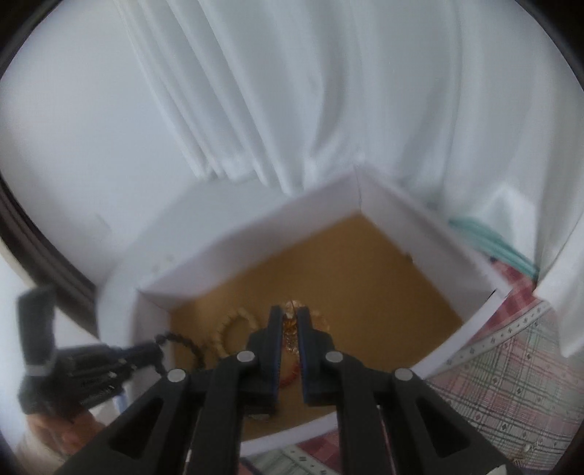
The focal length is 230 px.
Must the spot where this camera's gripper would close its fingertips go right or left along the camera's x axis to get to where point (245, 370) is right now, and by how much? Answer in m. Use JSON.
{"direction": "left", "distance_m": 0.017}

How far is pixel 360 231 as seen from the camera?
0.388 m

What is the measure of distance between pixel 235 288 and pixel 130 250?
0.618 metres

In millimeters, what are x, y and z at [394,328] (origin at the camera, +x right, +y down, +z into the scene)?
(142, 102, 263)

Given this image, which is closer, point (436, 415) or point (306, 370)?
point (436, 415)

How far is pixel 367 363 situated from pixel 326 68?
42.4cm

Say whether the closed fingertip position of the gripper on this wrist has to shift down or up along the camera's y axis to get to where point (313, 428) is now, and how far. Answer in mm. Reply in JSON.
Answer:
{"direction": "down", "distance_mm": 110}

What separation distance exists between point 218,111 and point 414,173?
525mm

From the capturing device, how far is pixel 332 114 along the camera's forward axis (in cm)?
32.9

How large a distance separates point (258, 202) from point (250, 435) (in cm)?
52.5

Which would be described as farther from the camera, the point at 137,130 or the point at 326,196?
the point at 137,130

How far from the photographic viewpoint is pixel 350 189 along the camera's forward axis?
0.376 m

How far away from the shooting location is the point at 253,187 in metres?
0.650

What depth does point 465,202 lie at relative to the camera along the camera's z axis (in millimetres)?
267

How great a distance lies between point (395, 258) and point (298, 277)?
0.538 feet

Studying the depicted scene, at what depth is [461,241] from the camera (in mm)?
200

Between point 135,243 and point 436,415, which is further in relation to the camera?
point 135,243

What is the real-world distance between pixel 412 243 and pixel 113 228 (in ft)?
3.111

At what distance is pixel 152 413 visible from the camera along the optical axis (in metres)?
0.055

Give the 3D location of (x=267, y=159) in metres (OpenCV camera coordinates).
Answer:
(-0.055, -0.249, 0.569)

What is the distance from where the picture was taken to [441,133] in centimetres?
23.7

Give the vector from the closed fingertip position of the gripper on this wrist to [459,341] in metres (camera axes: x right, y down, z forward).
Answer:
(0.150, 0.042, 0.015)

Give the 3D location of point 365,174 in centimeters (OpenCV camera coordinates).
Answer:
(12.4, -12.6, 33.3)

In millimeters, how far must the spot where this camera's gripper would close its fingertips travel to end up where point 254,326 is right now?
219

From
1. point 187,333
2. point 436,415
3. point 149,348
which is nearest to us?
point 436,415

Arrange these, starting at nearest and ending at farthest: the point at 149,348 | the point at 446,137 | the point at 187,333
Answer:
the point at 149,348
the point at 446,137
the point at 187,333

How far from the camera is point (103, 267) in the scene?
2.261 ft
